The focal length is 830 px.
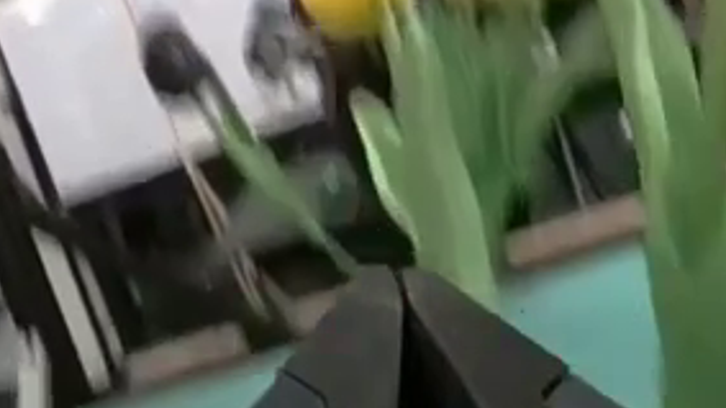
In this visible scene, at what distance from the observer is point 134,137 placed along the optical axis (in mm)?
4003

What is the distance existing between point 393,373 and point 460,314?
1.6 cm

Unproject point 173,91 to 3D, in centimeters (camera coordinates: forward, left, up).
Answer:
(45.6, 10.6, 6.3)

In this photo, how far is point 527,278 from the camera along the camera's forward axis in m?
0.823

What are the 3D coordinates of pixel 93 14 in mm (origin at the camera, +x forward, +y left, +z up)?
(3836, 1275, 898)

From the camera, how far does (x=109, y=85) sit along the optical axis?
12.895 feet

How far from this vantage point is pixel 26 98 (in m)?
3.943

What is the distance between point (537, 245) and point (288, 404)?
2.827 ft

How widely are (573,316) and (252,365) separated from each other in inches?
12.33

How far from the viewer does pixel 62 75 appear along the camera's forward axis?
3.916m

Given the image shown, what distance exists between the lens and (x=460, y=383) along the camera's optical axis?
75mm

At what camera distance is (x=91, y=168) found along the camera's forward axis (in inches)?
158.96

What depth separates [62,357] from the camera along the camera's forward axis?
80.3cm

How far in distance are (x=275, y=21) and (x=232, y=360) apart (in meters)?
0.389

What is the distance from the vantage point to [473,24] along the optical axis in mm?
348

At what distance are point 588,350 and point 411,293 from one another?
568 mm

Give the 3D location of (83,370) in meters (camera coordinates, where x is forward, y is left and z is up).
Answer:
(0.816, 0.276, -0.163)
